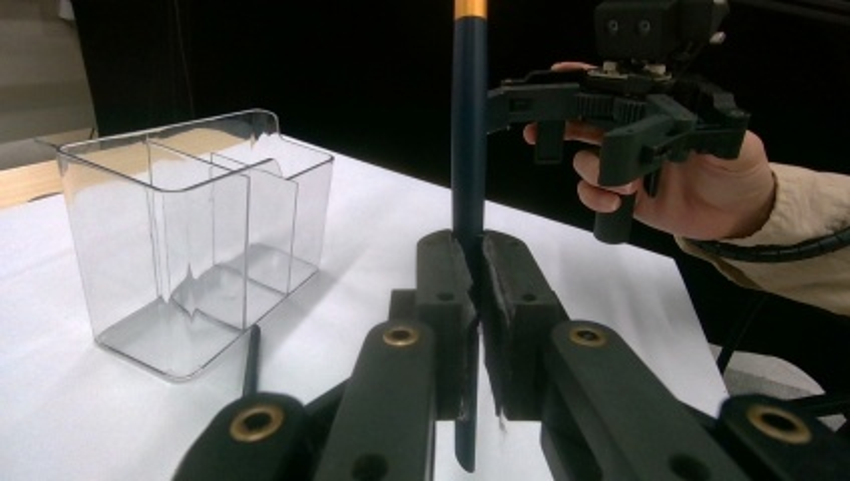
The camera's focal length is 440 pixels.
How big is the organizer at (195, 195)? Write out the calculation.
True size ≈ 12.6 cm
Edge pixels: (80, 270), (323, 224)
Apparent size = √((323 - 80)² + (270 - 224)²) = 247 px
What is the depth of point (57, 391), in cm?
18.8
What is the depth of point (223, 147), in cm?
25.8
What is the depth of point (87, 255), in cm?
18.7
